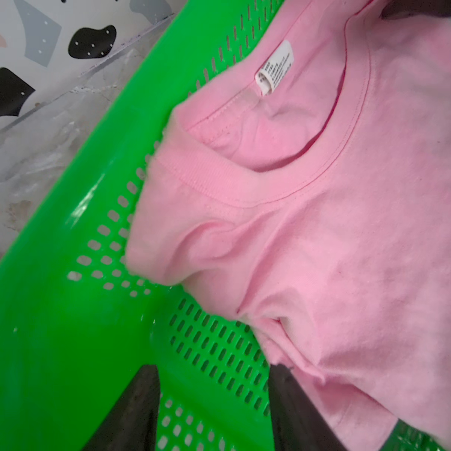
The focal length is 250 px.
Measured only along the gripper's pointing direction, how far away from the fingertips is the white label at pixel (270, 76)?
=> 12cm.
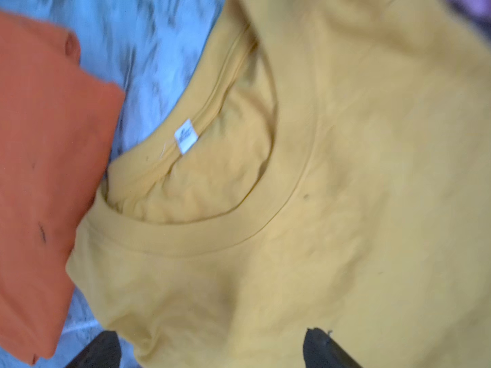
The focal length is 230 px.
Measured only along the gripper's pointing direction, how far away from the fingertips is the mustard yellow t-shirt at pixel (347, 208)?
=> 5cm.
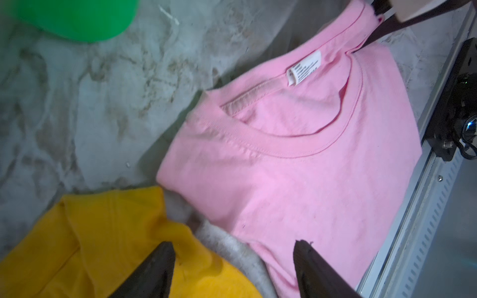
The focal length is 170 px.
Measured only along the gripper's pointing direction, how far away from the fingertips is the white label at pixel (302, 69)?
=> 10cm.
